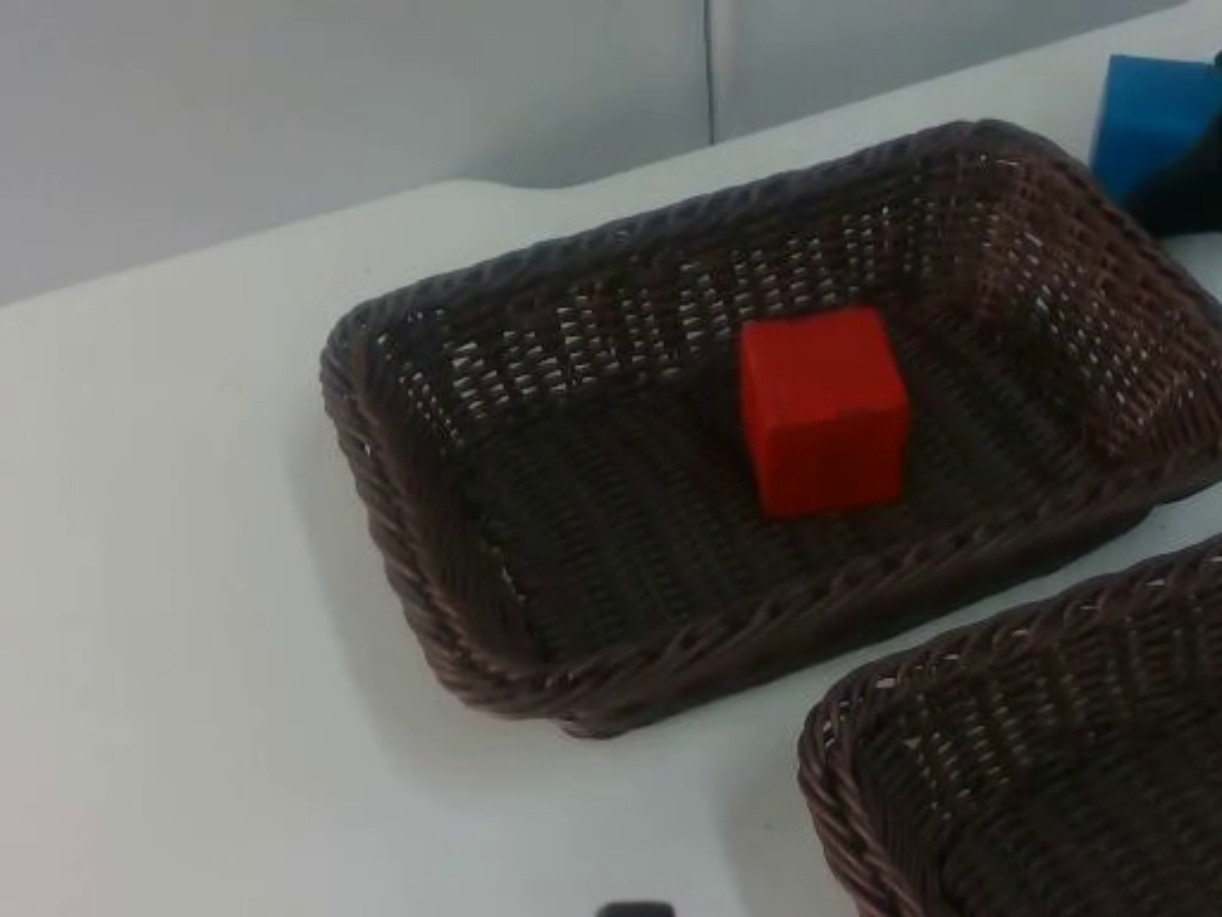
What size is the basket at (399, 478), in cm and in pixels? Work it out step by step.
True span ≈ 29.5 cm
Edge pixels: (383, 556), (1183, 269)
Span in pixels = √((1183 - 383)² + (556 - 269)²) = 850 px
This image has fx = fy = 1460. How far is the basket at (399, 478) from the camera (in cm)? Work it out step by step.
Distance = focal length × true span / span in pixels = 1460 × 29.5 / 850 = 50.7 cm
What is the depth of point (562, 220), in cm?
65.2
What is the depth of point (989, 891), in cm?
43.9
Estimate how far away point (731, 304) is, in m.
0.564
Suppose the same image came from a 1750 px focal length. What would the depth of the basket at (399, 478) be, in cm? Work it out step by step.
Distance = focal length × true span / span in pixels = 1750 × 29.5 / 850 = 60.7 cm
